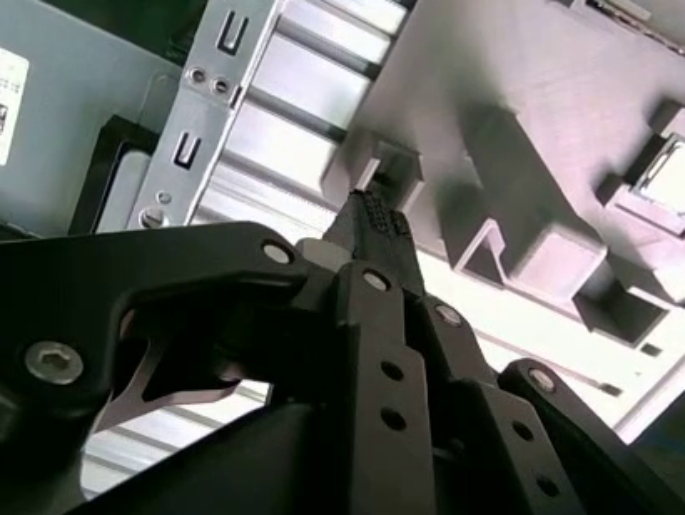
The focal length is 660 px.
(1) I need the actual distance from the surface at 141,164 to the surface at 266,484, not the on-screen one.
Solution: Close to 14.7 cm.
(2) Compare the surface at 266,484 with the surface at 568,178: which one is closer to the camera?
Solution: Pretty sure it's the surface at 266,484.
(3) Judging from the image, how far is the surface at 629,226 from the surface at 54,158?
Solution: About 31.9 cm apart.
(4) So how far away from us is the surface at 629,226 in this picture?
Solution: About 39.3 cm.
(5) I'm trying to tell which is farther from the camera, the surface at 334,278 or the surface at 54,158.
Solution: The surface at 54,158 sits farther back.
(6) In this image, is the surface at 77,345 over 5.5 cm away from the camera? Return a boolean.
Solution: True
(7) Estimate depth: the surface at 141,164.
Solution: 20.0 cm, roughly.
